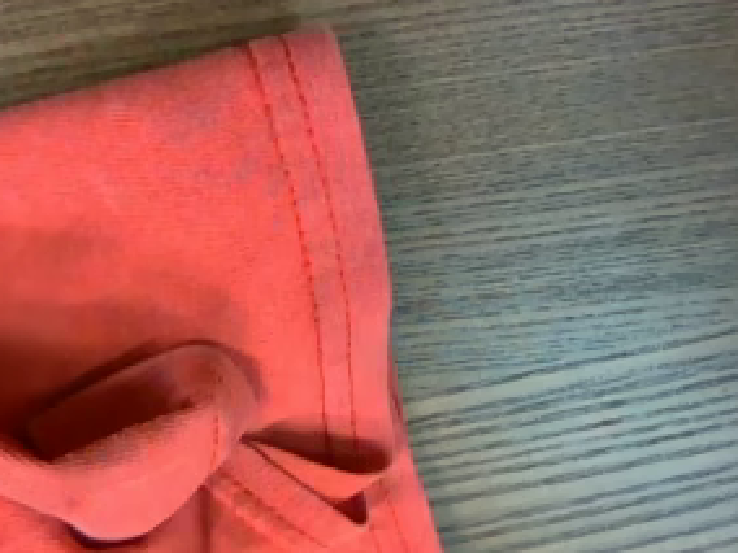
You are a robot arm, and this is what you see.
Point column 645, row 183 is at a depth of twenty centimetres.
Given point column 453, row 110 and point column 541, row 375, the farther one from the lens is point column 541, row 375.
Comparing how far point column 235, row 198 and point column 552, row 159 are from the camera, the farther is point column 552, row 159.
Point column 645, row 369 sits twenty-two centimetres from the camera.
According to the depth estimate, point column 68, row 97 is fifteen centimetres from the camera.
